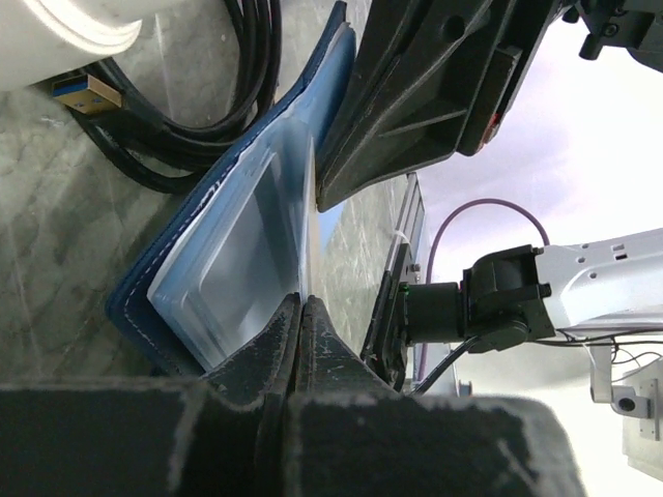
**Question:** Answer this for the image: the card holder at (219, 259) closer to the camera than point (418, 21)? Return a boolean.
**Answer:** true

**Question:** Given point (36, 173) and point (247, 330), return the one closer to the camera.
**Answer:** point (36, 173)

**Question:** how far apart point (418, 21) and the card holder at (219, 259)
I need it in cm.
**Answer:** 11.6 cm

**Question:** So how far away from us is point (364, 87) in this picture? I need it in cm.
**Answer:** 16.9 cm

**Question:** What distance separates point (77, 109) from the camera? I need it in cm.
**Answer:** 12.5 cm

